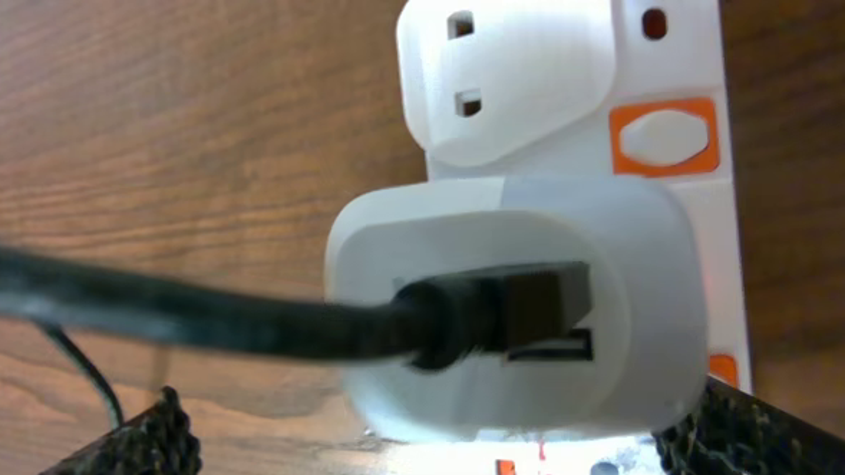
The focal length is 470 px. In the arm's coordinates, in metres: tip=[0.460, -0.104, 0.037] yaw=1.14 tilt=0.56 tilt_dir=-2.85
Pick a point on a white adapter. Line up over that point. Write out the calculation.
White adapter: at (416, 231)
Spot straight below the gripper: (406, 427)
Gap right in the picture ≈ 0.006 m
Gap up in the picture ≈ 0.039 m
Picture right, in the arm's axes = (cos(yaw), sin(yaw)) = (cos(1.14), sin(1.14)) = (0.418, 0.909)
Picture up, in the arm's axes = (-sin(yaw), cos(yaw)) = (-0.909, 0.418)
Move = gap right * picture right + gap up * picture up = 0.006 * (0.418, 0.909) + 0.039 * (-0.909, 0.418) = (-0.033, 0.022) m
Target = tip + move = (0.460, -0.104) + (-0.033, 0.022) = (0.427, -0.082) m
Distance to move = sqrt((-0.033)^2 + 0.022^2) = 0.040 m
Lined up to begin with (within 0.02 m)? 0.040 >= 0.02, so no
